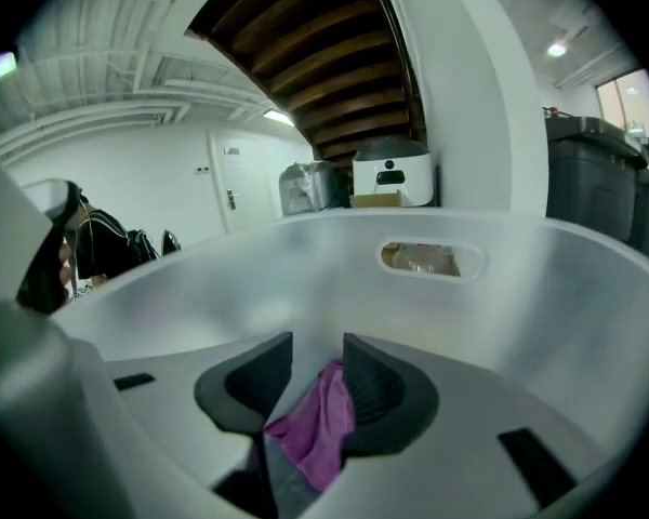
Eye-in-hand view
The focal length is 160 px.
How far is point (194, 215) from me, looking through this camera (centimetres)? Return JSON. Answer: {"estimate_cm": 184}
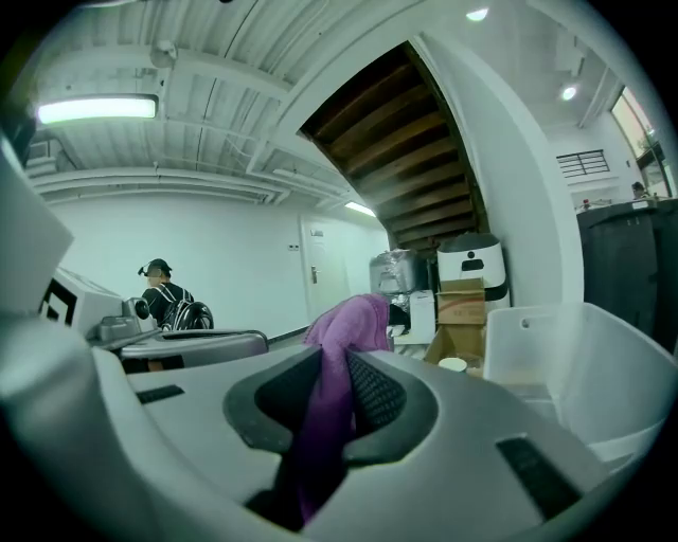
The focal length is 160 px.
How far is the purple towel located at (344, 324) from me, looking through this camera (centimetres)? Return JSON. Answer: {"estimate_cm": 11}
